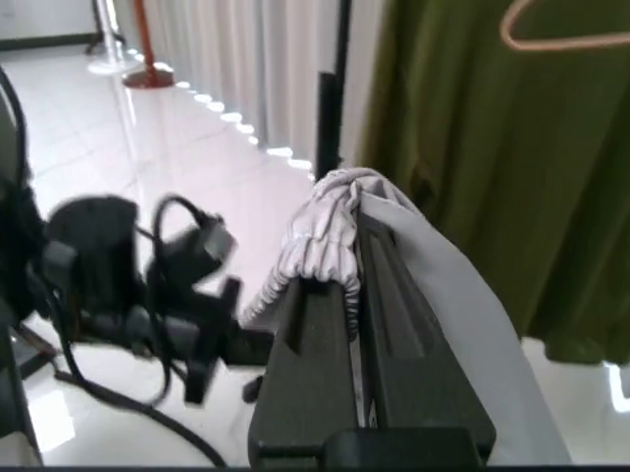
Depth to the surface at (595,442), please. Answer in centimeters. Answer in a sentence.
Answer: The surface at (595,442) has a depth from the camera of 93.0 cm.
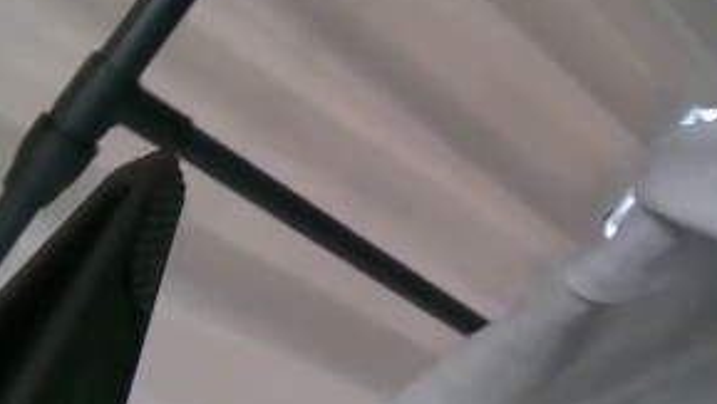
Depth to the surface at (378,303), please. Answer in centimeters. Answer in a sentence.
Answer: The surface at (378,303) has a depth from the camera of 138.6 cm.
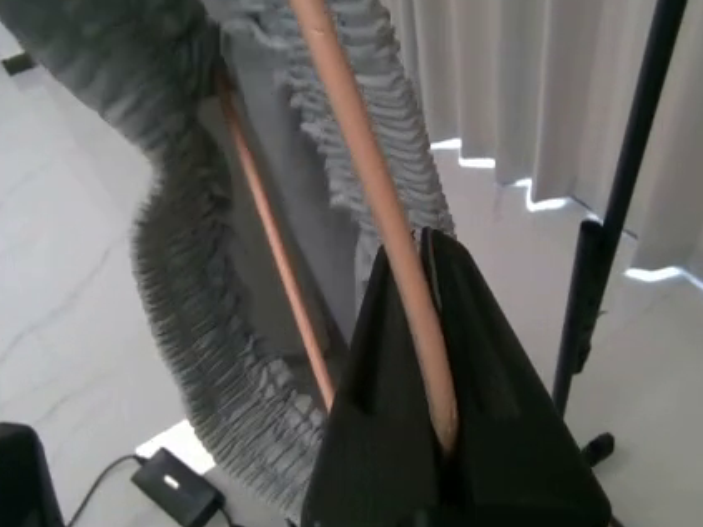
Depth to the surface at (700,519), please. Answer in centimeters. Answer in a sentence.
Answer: The surface at (700,519) has a depth from the camera of 95.4 cm.
